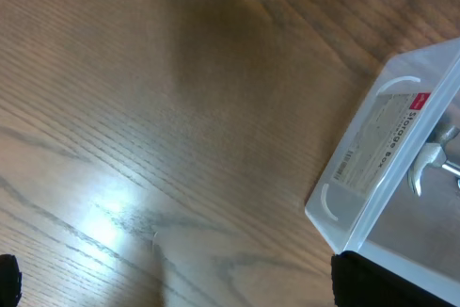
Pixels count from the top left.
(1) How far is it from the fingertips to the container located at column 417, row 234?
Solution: ~31.2cm.
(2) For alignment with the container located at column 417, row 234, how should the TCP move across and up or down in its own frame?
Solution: Right: 23.0cm; down: 12.7cm.
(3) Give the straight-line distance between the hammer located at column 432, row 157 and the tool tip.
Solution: ~28.2cm.
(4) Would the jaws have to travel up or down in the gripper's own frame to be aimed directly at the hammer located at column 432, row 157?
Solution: Down.
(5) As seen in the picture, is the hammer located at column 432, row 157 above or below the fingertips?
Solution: Above.
